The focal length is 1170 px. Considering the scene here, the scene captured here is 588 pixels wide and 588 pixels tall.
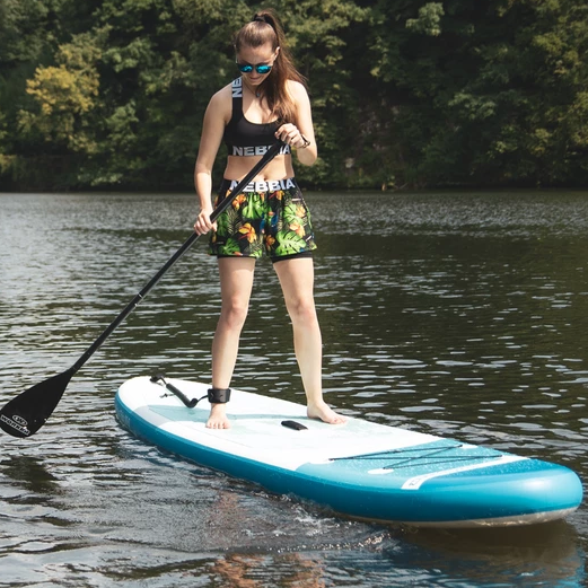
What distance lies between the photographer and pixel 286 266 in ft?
20.9

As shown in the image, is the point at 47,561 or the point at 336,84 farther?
the point at 336,84

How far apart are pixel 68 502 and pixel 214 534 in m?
0.93

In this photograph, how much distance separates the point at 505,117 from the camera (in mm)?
53051

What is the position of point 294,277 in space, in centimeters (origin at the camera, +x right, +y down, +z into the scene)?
(0, -9, 637)

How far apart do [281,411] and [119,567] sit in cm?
222

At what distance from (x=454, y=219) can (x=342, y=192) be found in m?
25.6

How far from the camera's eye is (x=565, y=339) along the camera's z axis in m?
10.7

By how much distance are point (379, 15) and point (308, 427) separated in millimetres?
54396

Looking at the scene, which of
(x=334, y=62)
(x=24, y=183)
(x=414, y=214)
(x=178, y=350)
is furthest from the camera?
(x=24, y=183)

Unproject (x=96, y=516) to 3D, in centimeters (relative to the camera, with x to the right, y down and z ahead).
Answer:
(-92, 103, 545)

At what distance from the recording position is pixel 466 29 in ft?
180

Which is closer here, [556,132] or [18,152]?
[556,132]

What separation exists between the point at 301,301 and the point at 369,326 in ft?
18.4

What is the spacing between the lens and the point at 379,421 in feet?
24.4

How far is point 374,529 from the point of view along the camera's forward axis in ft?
17.0

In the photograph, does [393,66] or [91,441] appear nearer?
[91,441]

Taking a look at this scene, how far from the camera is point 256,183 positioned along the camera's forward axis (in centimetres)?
635

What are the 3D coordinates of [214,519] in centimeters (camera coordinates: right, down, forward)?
(-36, 103, 534)

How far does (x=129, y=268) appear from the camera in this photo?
747 inches

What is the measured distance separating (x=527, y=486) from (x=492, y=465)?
0.97 ft

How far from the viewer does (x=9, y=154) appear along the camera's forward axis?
250 feet

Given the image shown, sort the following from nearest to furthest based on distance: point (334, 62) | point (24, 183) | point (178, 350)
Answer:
1. point (178, 350)
2. point (334, 62)
3. point (24, 183)
